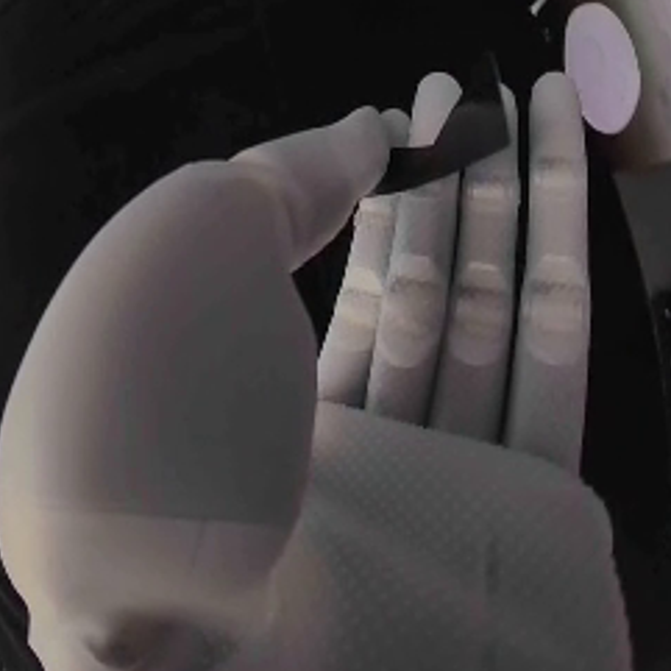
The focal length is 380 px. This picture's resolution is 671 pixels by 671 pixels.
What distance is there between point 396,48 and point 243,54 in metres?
0.329

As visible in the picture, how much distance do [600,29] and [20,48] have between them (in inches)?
57.72

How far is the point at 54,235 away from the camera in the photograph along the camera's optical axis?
0.776 metres

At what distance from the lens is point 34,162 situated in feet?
2.559

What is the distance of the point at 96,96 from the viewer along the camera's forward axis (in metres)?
0.742

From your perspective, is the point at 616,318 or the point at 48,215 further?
the point at 48,215

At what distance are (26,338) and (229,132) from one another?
2.358 ft

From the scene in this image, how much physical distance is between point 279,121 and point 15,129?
0.875m

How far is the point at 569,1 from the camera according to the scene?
0.722 ft

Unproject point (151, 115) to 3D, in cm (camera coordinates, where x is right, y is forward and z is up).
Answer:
(-41.9, 72.3, 39.2)

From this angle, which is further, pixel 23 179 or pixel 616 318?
pixel 23 179

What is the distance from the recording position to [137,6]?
715 millimetres

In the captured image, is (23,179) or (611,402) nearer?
(611,402)

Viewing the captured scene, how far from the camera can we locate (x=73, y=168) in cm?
75.9

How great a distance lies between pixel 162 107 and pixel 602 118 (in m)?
0.823

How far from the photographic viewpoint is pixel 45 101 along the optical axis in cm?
77.0

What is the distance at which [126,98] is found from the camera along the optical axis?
730 millimetres

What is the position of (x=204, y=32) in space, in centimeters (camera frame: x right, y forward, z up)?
(-29.3, 69.6, 54.7)

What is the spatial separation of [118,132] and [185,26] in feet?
0.868

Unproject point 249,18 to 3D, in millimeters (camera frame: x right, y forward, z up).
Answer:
(-181, 680, 553)

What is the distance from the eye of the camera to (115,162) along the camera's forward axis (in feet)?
2.429
